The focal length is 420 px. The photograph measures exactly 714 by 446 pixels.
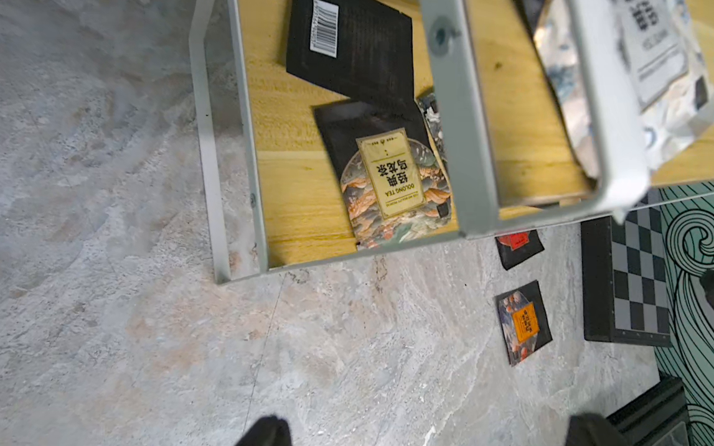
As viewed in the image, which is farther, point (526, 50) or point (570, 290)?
point (570, 290)

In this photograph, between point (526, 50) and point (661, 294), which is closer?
point (526, 50)

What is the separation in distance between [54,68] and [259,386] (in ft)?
0.91

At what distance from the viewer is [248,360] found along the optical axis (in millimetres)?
379

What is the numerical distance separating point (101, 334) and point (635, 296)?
661 millimetres

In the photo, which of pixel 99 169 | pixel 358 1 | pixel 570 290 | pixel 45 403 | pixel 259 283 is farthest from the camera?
pixel 570 290

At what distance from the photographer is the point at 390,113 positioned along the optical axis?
279 millimetres

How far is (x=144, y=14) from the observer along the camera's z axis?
378 millimetres

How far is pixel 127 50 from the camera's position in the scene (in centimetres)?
37.0

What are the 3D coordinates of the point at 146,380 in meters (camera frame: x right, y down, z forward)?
(-0.150, 0.108, 0.349)

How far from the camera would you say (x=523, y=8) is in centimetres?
8.9

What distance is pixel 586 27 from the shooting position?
0.185 ft

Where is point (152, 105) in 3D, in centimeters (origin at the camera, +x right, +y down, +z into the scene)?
(-16.2, -9.1, 37.3)

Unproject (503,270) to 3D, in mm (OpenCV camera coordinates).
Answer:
(193, 58, 522)

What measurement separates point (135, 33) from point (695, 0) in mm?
393

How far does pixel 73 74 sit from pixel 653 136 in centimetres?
39.2

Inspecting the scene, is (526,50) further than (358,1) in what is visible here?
No

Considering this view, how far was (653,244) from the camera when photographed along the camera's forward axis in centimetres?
63.7

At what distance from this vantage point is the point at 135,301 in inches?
13.87

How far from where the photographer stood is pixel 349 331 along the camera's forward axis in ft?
1.38

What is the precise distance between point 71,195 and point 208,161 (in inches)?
3.68

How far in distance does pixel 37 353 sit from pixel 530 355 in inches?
19.09

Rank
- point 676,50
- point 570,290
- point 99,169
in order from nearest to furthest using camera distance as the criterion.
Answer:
point 676,50
point 99,169
point 570,290
